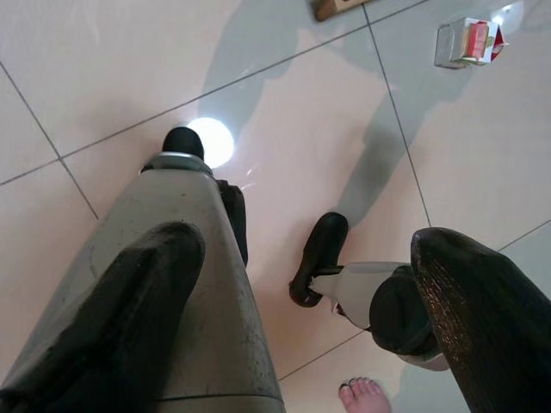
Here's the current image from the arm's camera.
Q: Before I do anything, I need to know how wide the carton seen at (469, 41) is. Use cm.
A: 8.1 centimetres
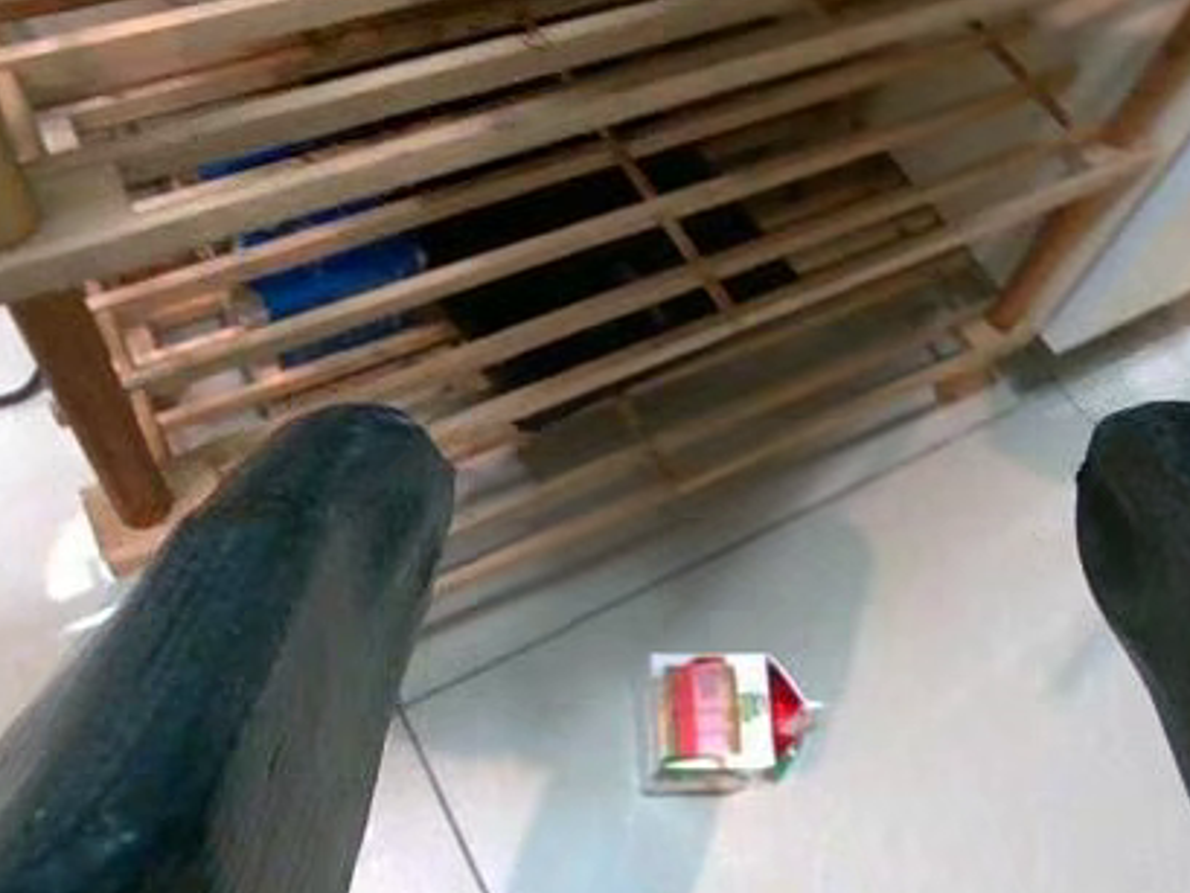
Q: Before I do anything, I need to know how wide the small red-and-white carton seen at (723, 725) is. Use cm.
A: 10.5 centimetres
